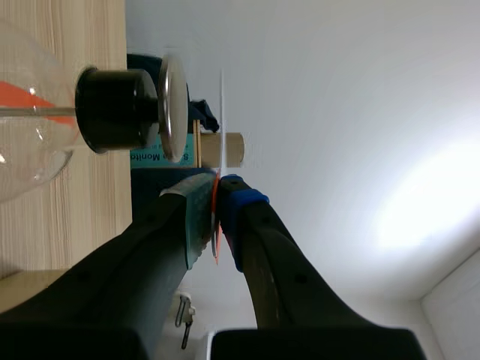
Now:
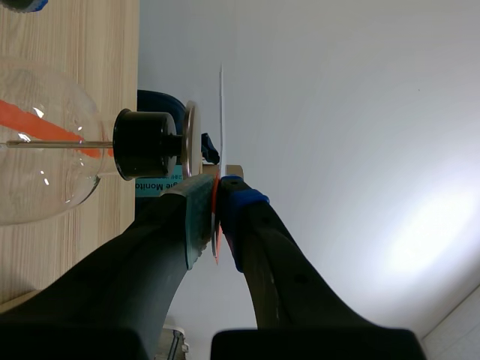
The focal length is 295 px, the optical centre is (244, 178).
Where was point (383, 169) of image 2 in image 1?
[389, 135]
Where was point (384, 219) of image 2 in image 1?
[388, 185]
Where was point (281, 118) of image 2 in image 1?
[283, 82]
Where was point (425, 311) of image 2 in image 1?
[424, 274]
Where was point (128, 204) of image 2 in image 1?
[123, 176]
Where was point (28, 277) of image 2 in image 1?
[12, 257]
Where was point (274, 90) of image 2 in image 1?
[275, 51]
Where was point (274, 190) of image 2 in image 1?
[276, 157]
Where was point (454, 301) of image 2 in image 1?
[453, 264]
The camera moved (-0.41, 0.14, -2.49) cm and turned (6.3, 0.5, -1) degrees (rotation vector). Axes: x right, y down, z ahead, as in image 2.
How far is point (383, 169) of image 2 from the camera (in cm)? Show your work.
Match in image 1: (389, 135)
Lens distortion: small
Corrected for the turn = (389, 135) rotated by (-6.3, -0.5, 1) degrees = (385, 170)
Shift in x = 385 - 383 = 2 px, too small to triangulate
Depth ~ 118.6 cm
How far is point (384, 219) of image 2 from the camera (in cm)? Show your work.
Match in image 1: (388, 185)
Lens distortion: small
Corrected for the turn = (388, 185) rotated by (-6.3, -0.5, 1) degrees = (386, 220)
Shift in x = 386 - 384 = 2 px, too small to triangulate
Depth ~ 135.2 cm
